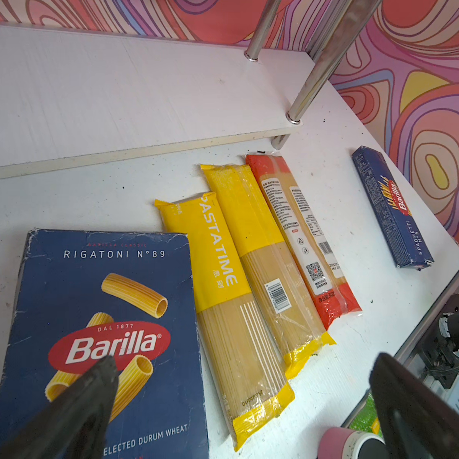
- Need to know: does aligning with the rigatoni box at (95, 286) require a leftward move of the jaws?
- Yep
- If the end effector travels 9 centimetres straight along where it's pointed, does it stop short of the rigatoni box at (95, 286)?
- Yep
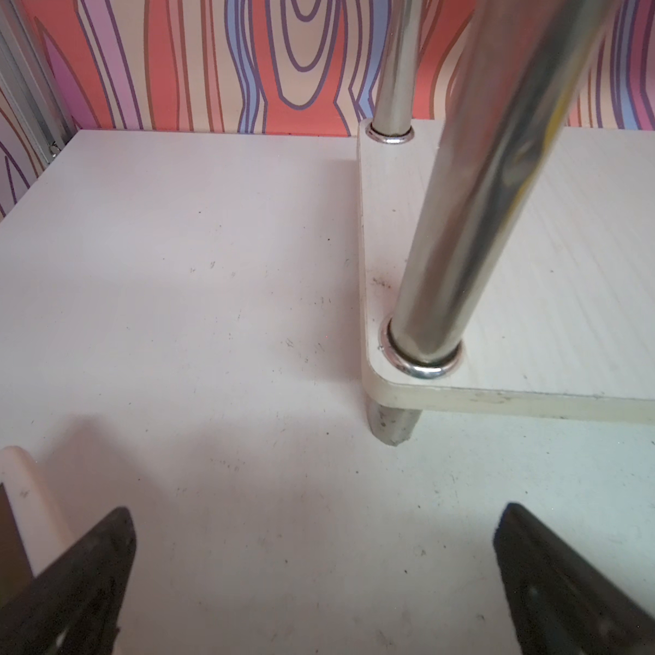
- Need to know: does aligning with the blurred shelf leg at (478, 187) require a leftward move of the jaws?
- Nope
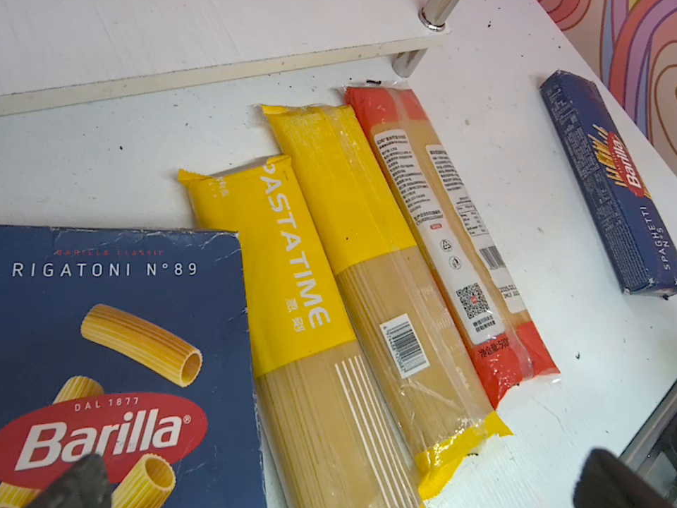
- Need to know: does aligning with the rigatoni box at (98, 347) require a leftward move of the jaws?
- Yep
